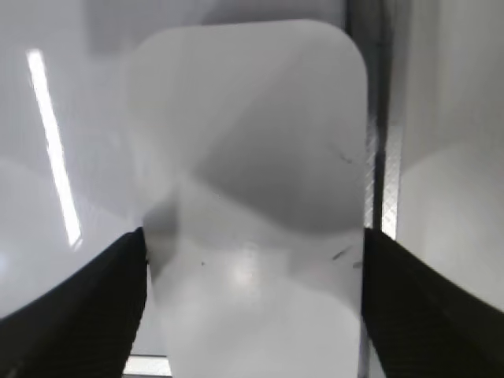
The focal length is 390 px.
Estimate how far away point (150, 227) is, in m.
0.116
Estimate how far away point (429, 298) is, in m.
0.081
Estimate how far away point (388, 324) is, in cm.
9.8
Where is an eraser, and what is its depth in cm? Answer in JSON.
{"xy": [252, 117], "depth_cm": 10.6}
